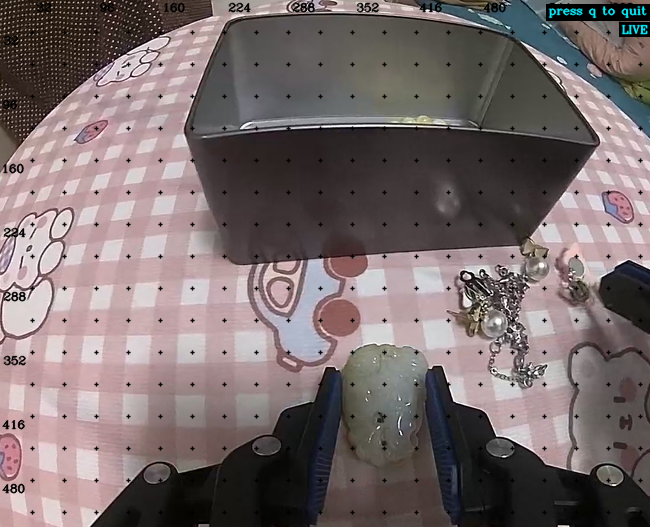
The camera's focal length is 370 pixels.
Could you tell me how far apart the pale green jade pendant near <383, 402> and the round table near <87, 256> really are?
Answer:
Close to 15.4 cm.
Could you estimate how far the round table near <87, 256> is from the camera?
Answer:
The depth is 15.7 cm.
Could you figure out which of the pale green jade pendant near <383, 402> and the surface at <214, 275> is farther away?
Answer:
The surface at <214, 275>, by depth.
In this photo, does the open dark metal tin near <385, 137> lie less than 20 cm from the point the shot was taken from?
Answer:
yes
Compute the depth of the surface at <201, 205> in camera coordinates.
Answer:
17.2 cm, roughly.
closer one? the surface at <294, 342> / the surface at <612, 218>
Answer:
Pretty sure it's the surface at <294, 342>.
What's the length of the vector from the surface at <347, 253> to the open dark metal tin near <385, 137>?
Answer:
About 6.3 cm.
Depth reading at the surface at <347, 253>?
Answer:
Roughly 15.6 cm from the viewpoint.
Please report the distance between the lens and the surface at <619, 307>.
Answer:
About 12.1 cm.
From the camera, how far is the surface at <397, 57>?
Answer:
I'd estimate 16.8 cm.
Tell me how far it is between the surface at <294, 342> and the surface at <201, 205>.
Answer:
approx 8.3 cm
